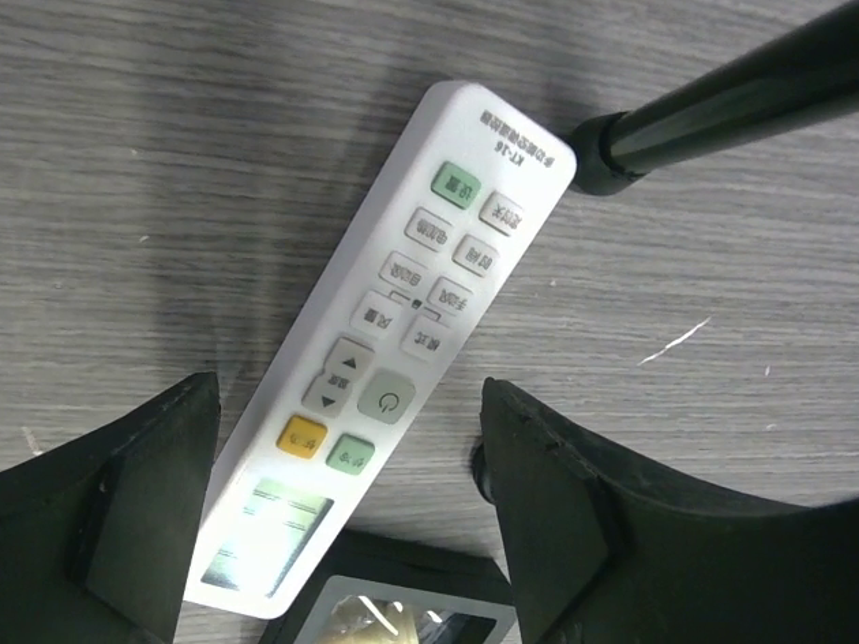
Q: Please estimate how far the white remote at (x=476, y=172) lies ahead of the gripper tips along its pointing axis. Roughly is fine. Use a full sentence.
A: The approach-axis offset between the TCP and the white remote is 2 centimeters.
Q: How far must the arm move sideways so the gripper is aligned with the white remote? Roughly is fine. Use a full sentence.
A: With respect to the gripper tips, the lateral displacement of the white remote is 3 centimeters to the right.
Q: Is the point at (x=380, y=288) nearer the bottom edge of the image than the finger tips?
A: No.
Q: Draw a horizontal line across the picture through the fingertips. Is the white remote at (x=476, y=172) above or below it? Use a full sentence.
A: The white remote at (x=476, y=172) appears above the fingertips in the picture.
